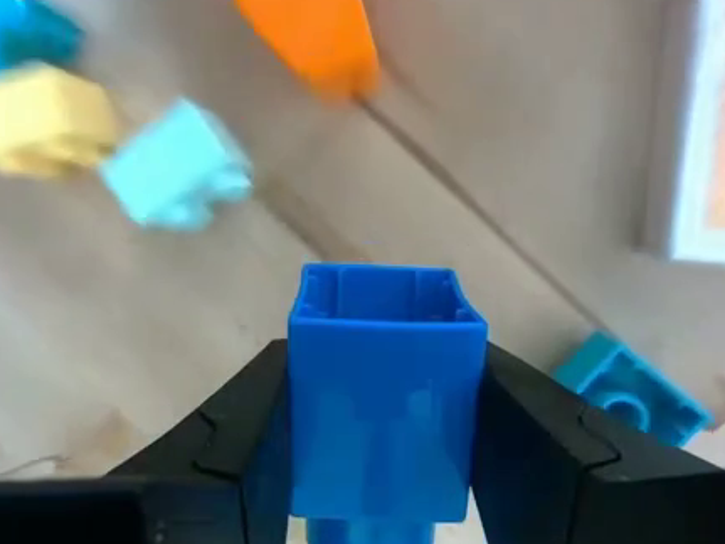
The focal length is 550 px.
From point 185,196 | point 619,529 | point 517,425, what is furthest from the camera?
point 185,196

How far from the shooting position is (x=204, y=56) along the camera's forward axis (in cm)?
17.1

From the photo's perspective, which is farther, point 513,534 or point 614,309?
point 614,309

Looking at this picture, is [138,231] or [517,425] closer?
[517,425]

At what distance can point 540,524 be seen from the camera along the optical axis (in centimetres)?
7.4

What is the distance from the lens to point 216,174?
0.478ft

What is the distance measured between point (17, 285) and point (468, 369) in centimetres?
16.7

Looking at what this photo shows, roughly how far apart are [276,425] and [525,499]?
1.43 inches

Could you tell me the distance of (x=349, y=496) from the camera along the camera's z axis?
3.64 inches

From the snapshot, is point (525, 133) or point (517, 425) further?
point (525, 133)

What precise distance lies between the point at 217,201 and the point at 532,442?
0.12 m

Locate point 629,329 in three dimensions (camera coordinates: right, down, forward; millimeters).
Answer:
(81, 17, 172)

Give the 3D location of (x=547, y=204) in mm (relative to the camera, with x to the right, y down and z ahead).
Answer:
(56, -20, 169)

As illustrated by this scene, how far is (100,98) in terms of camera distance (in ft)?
0.55

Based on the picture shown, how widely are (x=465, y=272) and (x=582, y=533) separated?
113 millimetres

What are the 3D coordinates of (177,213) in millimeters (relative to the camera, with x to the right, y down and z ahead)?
(-52, -16, 150)

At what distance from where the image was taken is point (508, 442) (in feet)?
0.27

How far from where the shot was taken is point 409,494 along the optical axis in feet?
0.30

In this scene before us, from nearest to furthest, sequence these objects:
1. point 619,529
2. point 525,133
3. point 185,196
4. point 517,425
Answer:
point 619,529 < point 517,425 < point 185,196 < point 525,133

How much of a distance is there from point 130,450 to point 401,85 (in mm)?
152

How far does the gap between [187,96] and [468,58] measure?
0.09 m

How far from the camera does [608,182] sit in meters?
0.17

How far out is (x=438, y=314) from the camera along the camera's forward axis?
11.1cm
